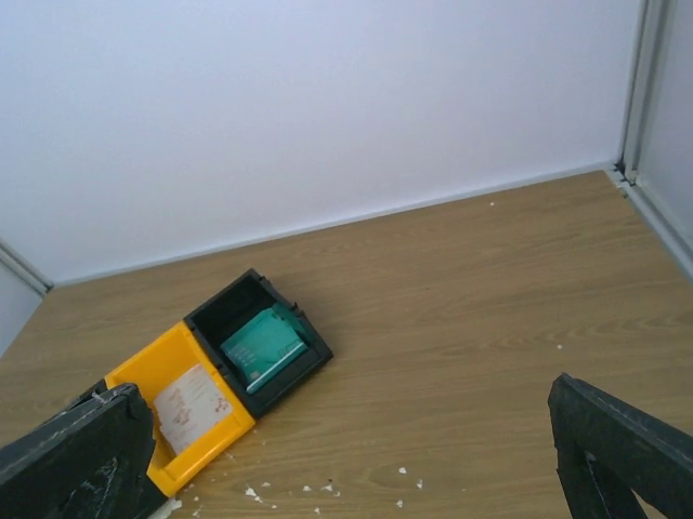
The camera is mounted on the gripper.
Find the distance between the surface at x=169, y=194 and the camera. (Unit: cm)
75.3 cm
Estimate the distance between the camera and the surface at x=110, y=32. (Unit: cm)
56.7 cm
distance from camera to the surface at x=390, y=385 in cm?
50.7 cm
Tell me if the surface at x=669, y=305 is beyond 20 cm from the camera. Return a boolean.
true
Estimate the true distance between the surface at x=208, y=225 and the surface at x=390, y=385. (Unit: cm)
48.2 cm
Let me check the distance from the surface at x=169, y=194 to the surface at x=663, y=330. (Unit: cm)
75.1 cm
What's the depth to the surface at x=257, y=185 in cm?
73.6 cm
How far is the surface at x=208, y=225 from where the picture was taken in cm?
80.1 cm
